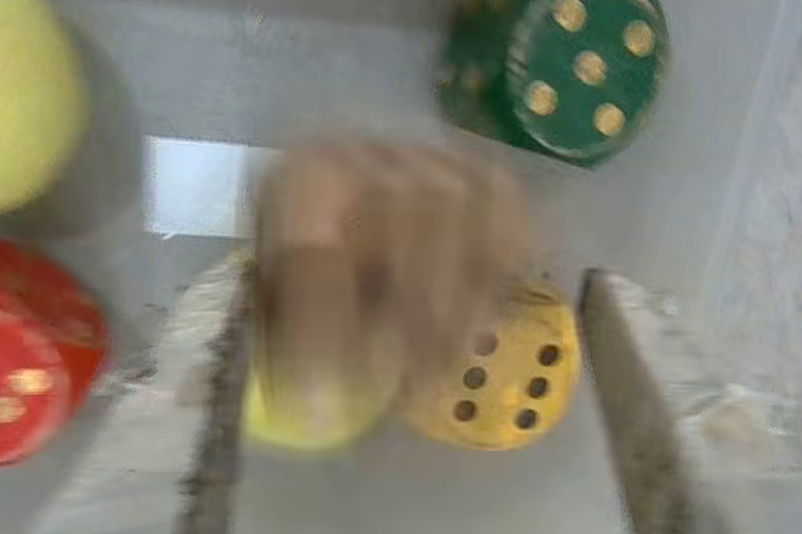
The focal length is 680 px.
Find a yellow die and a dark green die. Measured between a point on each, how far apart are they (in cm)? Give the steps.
Yellow die: pixel (507, 376), depth ≈ 21.5 cm
Dark green die: pixel (556, 56), depth ≈ 19.1 cm
Difference in the image plane ≈ 9.3 cm
Depth difference = 21.5 - 19.1 = 2.4 cm
Distance = √(difference in the image plane² + depth difference²) = √(9.3² + 2.4²) = 9.6 cm
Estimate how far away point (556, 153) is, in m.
0.202
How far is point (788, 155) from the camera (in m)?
0.288
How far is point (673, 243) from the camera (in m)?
0.289
